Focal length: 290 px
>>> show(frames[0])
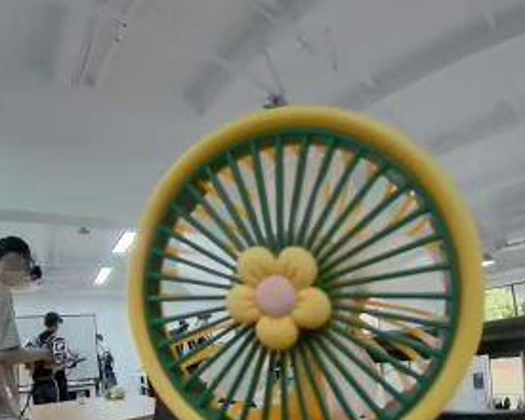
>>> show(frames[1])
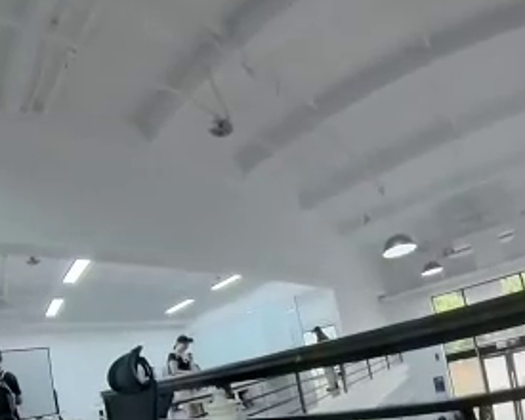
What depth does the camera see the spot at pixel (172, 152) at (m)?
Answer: The spot at pixel (172, 152) sits about 3.31 m away.
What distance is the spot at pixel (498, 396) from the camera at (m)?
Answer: Looks like 0.42 m.
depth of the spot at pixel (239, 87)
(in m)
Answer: It's about 2.93 m away.
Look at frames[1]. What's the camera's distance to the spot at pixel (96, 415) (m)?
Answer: About 4.09 m.
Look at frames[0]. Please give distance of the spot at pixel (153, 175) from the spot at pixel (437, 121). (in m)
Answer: approx 3.27 m
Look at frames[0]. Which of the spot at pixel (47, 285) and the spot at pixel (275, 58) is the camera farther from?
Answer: The more distant is the spot at pixel (47, 285).
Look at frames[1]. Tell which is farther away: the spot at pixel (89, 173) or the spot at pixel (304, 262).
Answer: The spot at pixel (304, 262), it's more distant.
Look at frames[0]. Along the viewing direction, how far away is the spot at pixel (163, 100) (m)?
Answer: 2.89 m from the camera.
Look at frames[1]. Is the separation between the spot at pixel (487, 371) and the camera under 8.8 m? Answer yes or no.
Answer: Yes
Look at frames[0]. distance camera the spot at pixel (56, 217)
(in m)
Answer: 1.97 m or so.
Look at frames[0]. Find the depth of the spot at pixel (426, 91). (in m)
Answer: Looks like 2.97 m.
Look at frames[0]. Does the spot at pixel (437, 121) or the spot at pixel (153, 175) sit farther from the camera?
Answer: the spot at pixel (437, 121)
